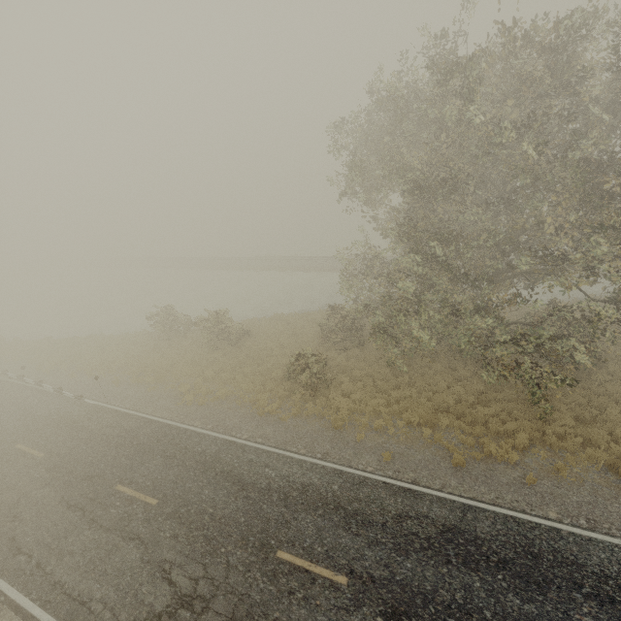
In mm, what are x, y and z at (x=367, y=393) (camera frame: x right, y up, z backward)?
(2908, -4250, -15906)

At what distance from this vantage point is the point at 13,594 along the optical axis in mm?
9477

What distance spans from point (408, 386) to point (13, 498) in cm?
1835

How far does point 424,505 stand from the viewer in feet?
34.7

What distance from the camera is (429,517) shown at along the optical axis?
10.2m

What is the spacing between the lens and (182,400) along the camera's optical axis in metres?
17.1

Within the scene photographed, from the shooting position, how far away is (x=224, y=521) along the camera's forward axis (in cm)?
1071

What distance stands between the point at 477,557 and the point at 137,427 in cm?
1530

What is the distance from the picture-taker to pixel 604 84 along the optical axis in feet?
38.4

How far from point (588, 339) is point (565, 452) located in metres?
4.57

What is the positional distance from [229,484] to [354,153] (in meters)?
16.1

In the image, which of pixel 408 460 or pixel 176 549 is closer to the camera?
pixel 176 549

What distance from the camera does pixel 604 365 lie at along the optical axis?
54.5 feet

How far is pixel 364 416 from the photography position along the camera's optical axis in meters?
14.7

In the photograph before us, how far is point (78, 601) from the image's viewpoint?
9094 mm

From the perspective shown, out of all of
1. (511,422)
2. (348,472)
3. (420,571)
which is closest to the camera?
(420,571)

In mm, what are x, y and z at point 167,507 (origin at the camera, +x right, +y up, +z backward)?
(-5261, -7259, -11414)

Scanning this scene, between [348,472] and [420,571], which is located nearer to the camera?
[420,571]

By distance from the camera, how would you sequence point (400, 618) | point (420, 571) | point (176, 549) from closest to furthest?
point (400, 618), point (420, 571), point (176, 549)

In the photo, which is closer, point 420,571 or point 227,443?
point 420,571

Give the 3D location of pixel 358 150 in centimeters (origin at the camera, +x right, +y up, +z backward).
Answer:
(256, 851, -1655)
